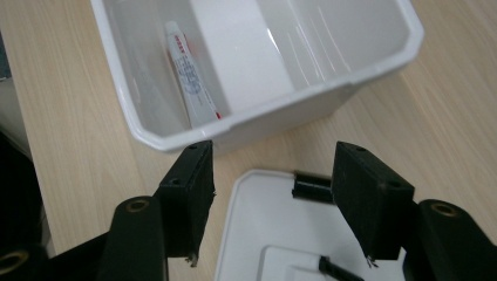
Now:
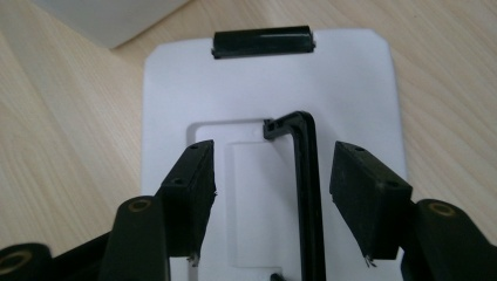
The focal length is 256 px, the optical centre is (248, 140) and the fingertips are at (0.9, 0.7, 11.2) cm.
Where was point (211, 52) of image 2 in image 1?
[291, 191]
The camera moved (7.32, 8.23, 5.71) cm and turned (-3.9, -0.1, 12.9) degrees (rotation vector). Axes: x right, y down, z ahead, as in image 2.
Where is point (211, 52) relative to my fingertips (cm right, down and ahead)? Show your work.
Match in image 1: (291, 191)
Lens distortion: small
Without the rotation = (291, 191) rotated by (3.9, 0.1, -12.9) degrees = (299, 162)
Shift in y = 162 − 52 = 110 px
Pixels from centre = 162 − 140 = 22 px
Depth = (focal length × move down − pixels from centre × move ahead) / shift = (256 × 8.23 − 22 × 5.71) / 110 = (2106.88 − 125.62) / 110 = 1981.26 / 110 = 18.0 cm
Right of the camera = (x − centre x) × depth / focal length = (211 − 248) × 18.0 / 256 = -2.6 cm
Down from the camera = (y − centre y) × depth / focal length = (52 − 140) × 18.0 / 256 = -6.2 cm
Offset = (right, down, depth) − fingertips = (-2.6, -6.2, 18.0) − (0.9, 0.7, 11.2) = (-3.5, -6.9, 6.8) cm
Would the fingertips close on that exact spot? no
